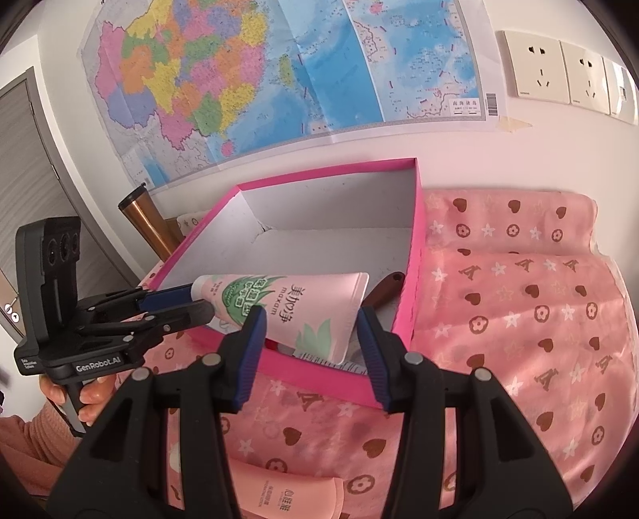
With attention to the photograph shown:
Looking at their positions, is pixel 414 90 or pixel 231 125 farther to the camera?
pixel 231 125

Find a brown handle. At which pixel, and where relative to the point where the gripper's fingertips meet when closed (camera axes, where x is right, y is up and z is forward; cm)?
(386,289), offset (8.1, -0.5, 12.6)

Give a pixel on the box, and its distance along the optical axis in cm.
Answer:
(329, 172), 31.3 cm

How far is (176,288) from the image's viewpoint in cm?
19.5

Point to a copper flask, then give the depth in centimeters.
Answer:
[146, 218], 47.7 centimeters

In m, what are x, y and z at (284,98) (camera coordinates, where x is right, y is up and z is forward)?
(-0.035, 0.216, 0.299)

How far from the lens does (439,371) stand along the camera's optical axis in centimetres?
6.7

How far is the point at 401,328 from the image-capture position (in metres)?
0.149

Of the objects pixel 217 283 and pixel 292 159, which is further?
pixel 292 159

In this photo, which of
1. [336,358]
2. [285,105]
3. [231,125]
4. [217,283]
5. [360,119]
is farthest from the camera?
[231,125]

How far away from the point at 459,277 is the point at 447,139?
0.556ft

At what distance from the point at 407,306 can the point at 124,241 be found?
1.536 m

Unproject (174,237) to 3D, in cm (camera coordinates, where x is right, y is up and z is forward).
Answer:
(-34.1, 3.5, 55.4)

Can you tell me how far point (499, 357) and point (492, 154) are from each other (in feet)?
0.776

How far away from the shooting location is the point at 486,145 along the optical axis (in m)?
0.226

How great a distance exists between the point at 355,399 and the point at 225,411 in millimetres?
141

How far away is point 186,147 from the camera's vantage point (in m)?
0.438

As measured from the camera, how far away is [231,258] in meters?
0.397

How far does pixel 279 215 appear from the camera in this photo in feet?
1.354

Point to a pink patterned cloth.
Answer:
[519,320]

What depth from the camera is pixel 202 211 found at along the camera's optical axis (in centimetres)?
53.6
